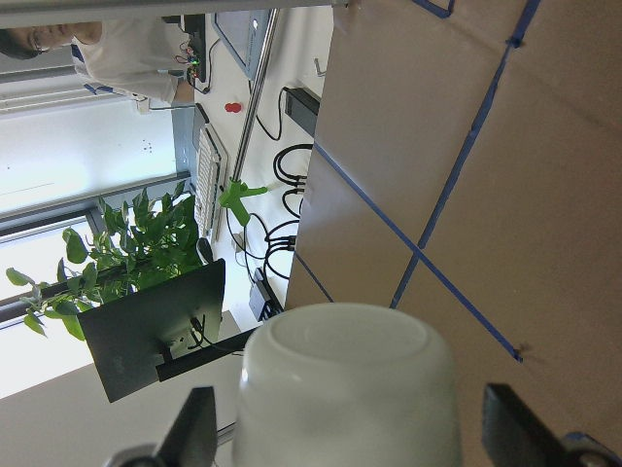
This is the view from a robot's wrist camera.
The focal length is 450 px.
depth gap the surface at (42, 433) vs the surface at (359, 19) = 166 cm
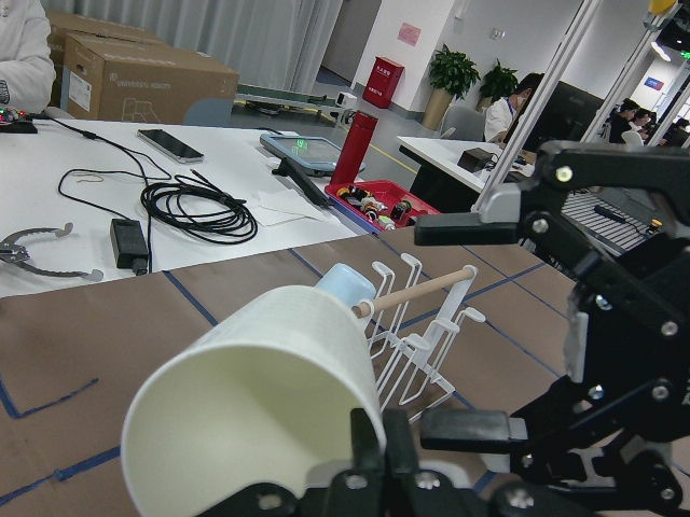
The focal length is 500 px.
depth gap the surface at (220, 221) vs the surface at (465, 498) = 89 cm
